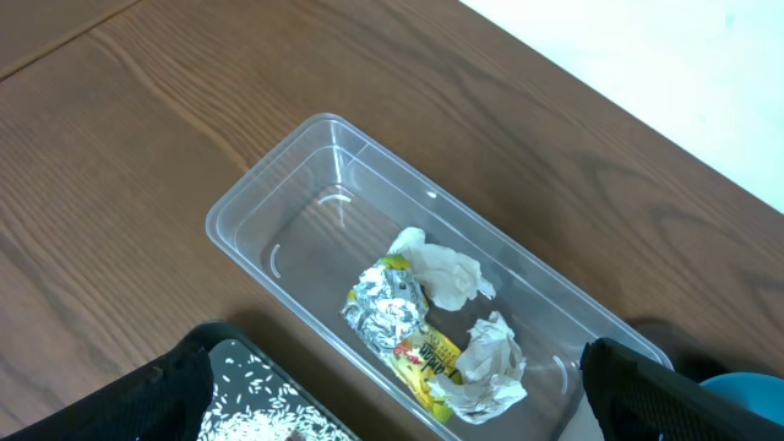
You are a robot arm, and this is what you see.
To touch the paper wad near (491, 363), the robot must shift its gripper three inches right, seven inches down and six inches forward.
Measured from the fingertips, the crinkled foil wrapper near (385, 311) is nine inches away.
